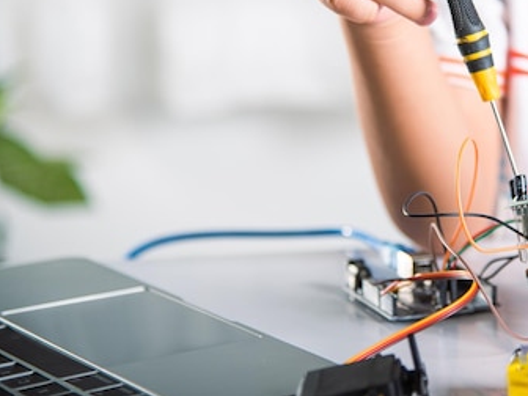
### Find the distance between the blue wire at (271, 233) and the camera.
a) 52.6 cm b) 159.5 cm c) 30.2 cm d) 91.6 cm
d)

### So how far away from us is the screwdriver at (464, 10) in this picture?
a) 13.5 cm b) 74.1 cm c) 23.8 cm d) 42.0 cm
b)

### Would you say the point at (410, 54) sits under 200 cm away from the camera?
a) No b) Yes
b)

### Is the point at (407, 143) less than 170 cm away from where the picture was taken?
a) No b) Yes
b)

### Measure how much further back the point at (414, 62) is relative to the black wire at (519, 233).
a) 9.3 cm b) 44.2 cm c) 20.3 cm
c)

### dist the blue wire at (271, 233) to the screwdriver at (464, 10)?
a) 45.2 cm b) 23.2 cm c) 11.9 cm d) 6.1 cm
b)

